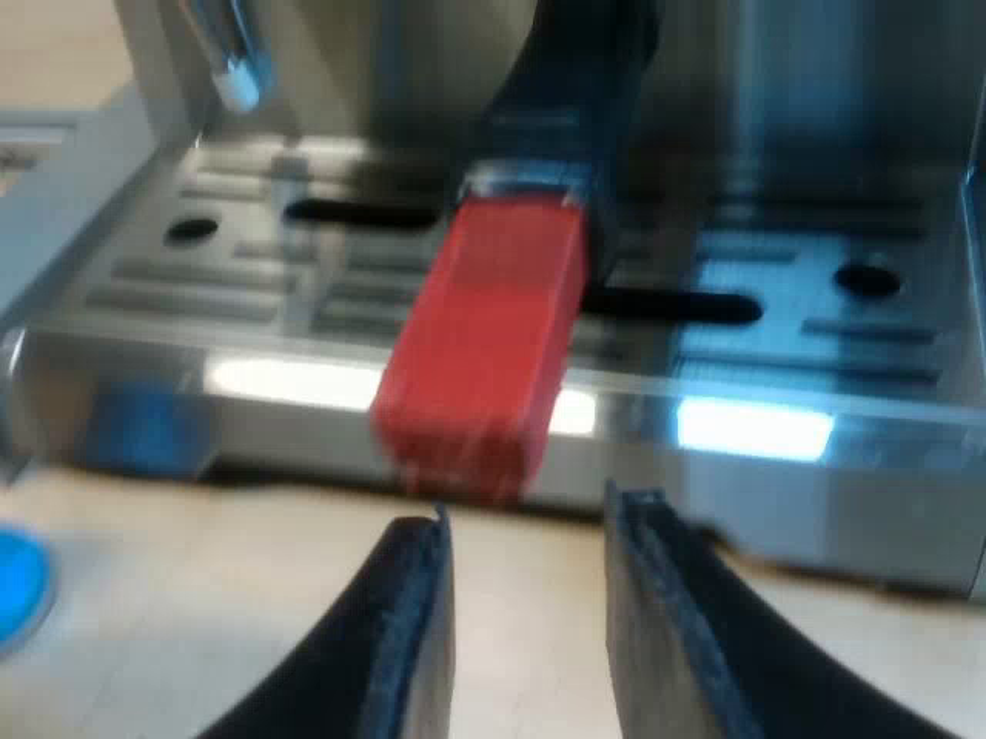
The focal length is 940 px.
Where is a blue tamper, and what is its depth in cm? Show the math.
Position in the image: (16, 578)
Opposite edges: (28, 533), (28, 638)
Span in the image = 638 - 533 = 105 px
Actual span ~ 3.2 cm
Depth = focal length * actual span / span in the image = 940 * 3.2 / 105 = 28.6 cm
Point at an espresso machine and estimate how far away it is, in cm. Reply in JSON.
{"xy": [863, 385], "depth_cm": 24.6}
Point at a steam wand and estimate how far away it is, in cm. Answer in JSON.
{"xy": [231, 62], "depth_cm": 33.9}
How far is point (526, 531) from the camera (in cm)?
29.0
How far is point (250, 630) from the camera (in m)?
0.276
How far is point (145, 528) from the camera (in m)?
0.309
